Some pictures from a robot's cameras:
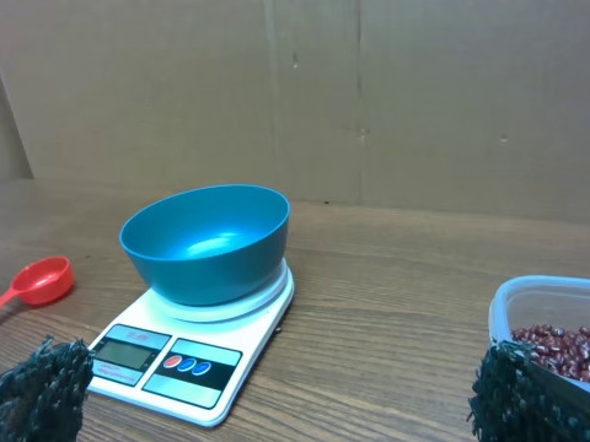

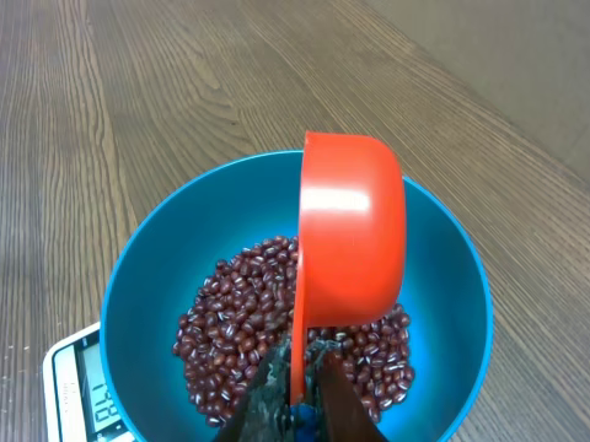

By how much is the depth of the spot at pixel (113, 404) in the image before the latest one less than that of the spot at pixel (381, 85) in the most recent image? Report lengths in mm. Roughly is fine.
123 millimeters
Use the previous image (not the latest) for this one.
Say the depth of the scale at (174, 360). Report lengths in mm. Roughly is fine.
338 millimeters
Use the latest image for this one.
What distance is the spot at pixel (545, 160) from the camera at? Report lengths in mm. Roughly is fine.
364 millimeters
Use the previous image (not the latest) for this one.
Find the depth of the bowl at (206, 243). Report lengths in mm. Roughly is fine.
468 millimeters
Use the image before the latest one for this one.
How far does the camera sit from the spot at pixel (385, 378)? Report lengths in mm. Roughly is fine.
327 millimeters
